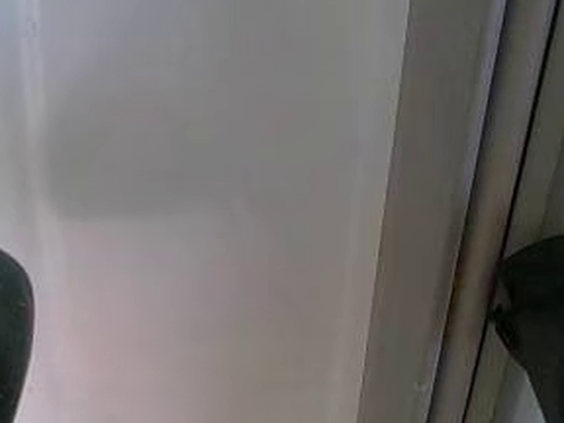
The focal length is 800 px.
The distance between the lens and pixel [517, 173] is 0.101 m.
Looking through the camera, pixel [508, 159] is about 0.102 m away.
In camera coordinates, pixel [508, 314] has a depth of 0.116 m.
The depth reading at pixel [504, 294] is 0.098 m.
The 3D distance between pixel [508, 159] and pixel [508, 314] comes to 0.026 m.
